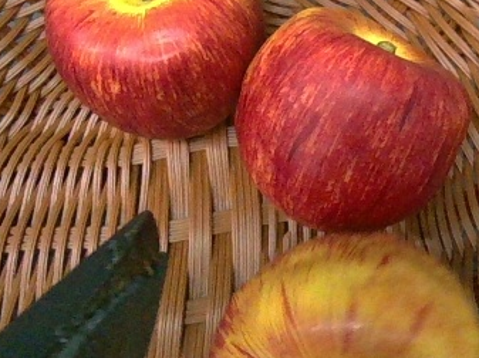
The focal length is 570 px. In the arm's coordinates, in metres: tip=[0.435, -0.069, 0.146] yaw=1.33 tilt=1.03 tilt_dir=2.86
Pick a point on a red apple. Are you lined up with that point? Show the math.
Red apple: at (154, 17)
Spot straight below the gripper: (336, 274)
Gap right in the picture ~ -0.055 m
Gap up in the picture ~ 0.071 m
Picture right, in the arm's axes = (cos(yaw), sin(yaw)) = (cos(1.33), sin(1.33)) = (0.238, 0.971)
Picture up, in the arm's axes = (-sin(yaw), cos(yaw)) = (-0.971, 0.238)
Move = gap right * picture right + gap up * picture up = -0.055 * (0.238, 0.971) + 0.071 * (-0.971, 0.238) = (-0.082, -0.037) m
New position = tip + move = (0.435, -0.069) + (-0.082, -0.037) = (0.353, -0.106) m
Distance to move = sqrt((-0.082)**2 + (-0.037)**2) = 0.090 m
Lined up (within 0.02 m)? 0.090 >= 0.02, so no
